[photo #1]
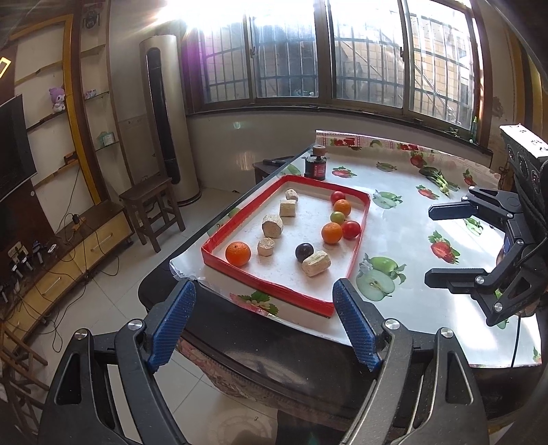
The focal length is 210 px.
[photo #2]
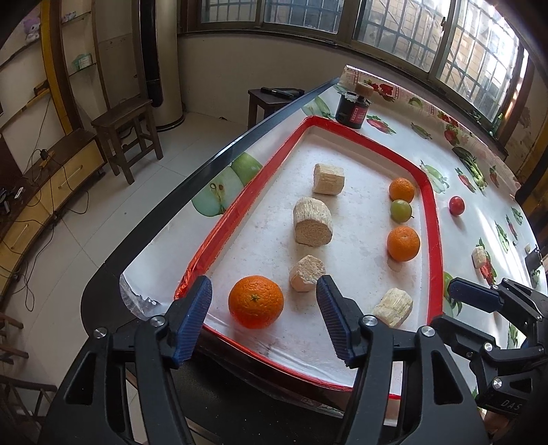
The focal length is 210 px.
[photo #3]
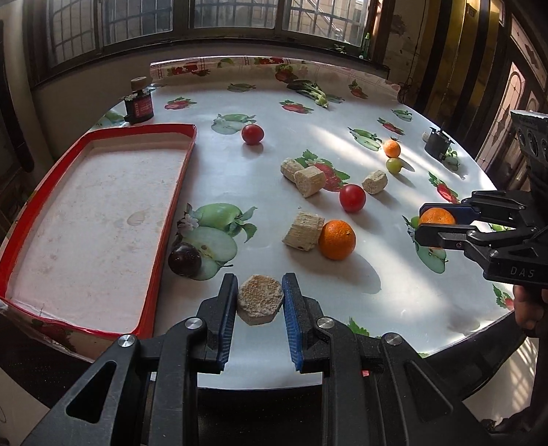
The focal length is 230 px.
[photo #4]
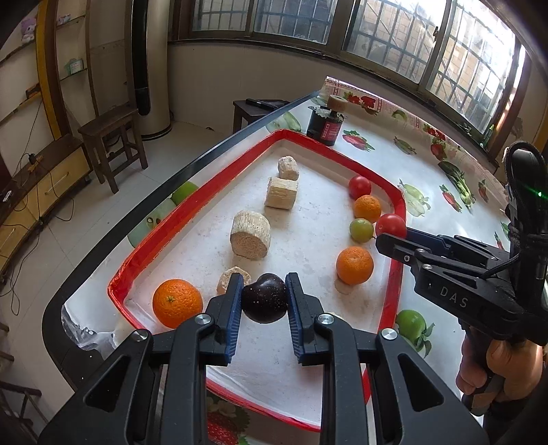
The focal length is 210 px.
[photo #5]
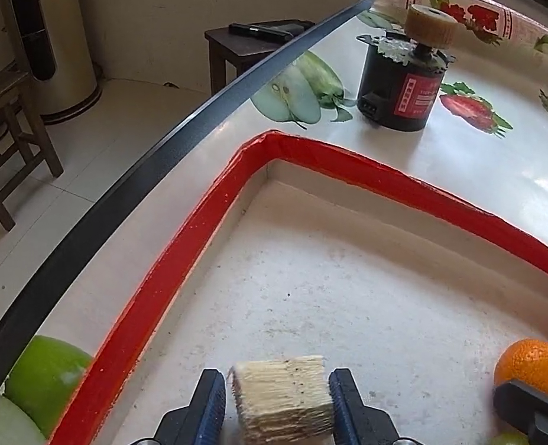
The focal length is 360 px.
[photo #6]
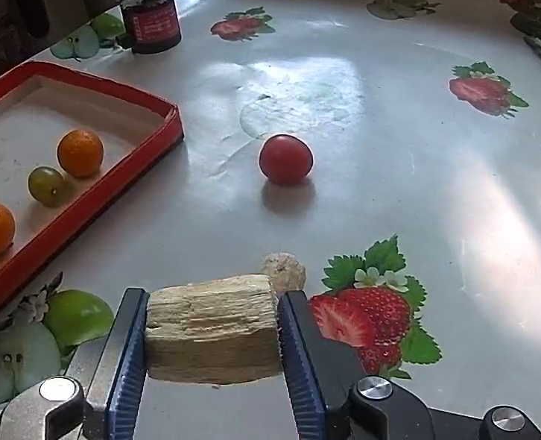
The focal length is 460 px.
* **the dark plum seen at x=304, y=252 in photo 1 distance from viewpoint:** 29.5 cm
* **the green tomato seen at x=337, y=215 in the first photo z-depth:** 36.4 cm
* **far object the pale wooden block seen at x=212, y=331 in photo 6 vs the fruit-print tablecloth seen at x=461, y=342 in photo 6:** the fruit-print tablecloth
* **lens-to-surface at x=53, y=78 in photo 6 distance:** 39.0 cm
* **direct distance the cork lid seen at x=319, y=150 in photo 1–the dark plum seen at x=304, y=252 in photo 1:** 32.2 cm
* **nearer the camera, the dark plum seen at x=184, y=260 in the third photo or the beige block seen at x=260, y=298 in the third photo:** the beige block
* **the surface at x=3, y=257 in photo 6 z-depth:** 26.7 cm
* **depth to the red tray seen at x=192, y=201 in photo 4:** 18.5 cm
